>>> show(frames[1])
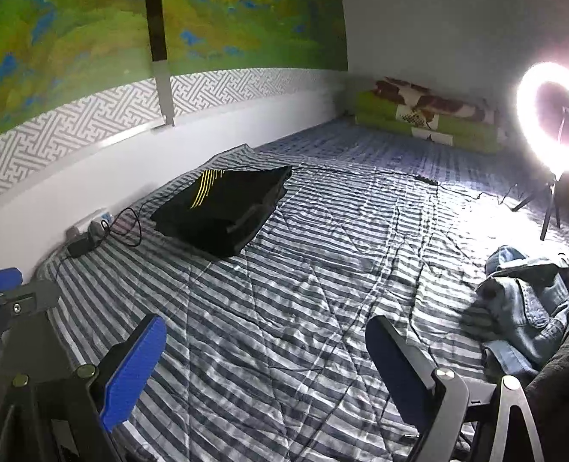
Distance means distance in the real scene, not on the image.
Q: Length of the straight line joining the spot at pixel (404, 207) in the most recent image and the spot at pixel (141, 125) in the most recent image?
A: About 714 mm.
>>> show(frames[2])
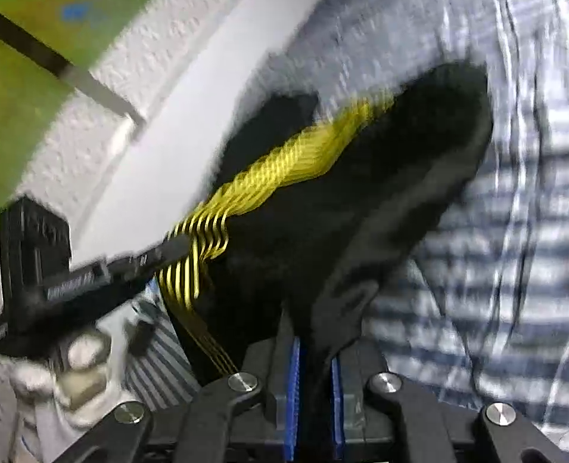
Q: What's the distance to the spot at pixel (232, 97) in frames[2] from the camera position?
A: About 859 mm.
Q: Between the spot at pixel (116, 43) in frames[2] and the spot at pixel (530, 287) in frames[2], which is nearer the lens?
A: The spot at pixel (530, 287) in frames[2].
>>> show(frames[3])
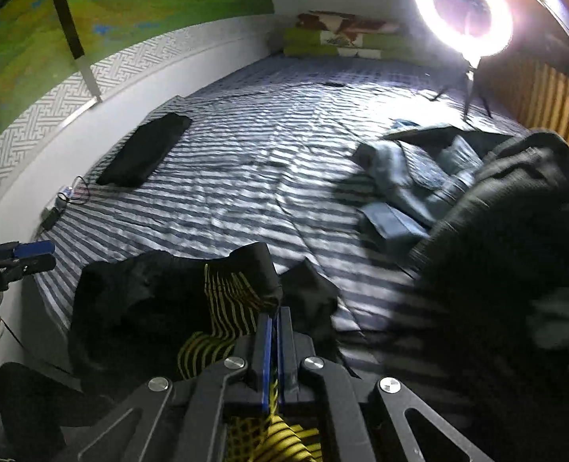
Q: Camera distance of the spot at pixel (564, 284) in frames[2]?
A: About 149 mm.
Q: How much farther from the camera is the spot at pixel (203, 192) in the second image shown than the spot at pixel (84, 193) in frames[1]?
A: 223 mm.
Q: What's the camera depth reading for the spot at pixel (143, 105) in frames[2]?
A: About 681 mm.
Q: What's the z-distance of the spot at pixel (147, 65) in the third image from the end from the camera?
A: About 558 mm.
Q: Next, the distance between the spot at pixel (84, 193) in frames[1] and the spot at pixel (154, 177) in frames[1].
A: About 235 mm.
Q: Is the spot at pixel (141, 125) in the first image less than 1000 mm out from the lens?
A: Yep.
